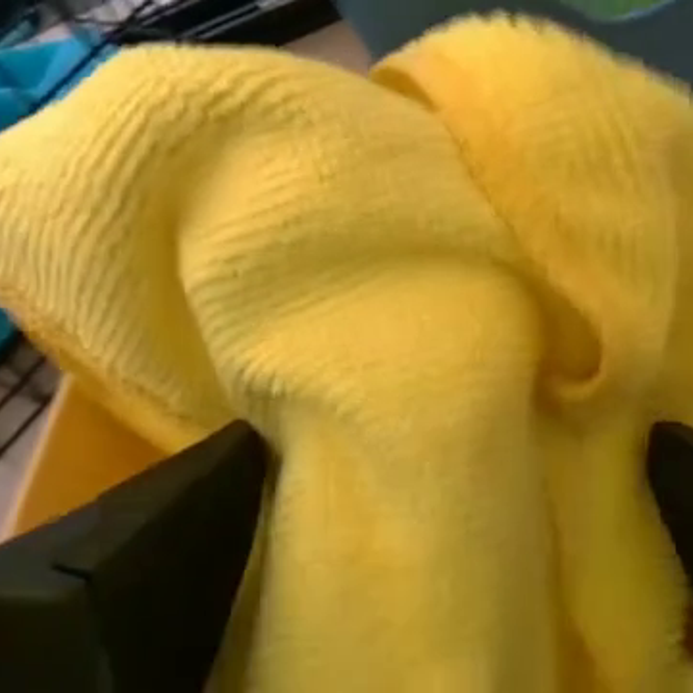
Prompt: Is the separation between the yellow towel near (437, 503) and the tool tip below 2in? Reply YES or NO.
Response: YES.

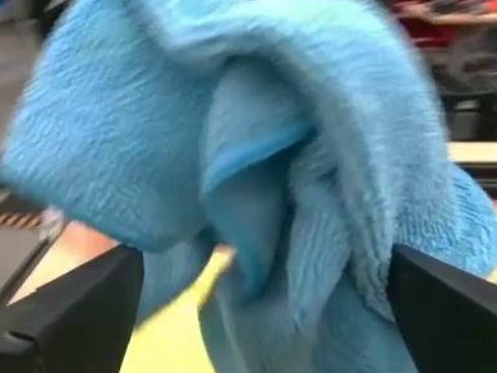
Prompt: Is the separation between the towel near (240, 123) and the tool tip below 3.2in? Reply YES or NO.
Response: YES.

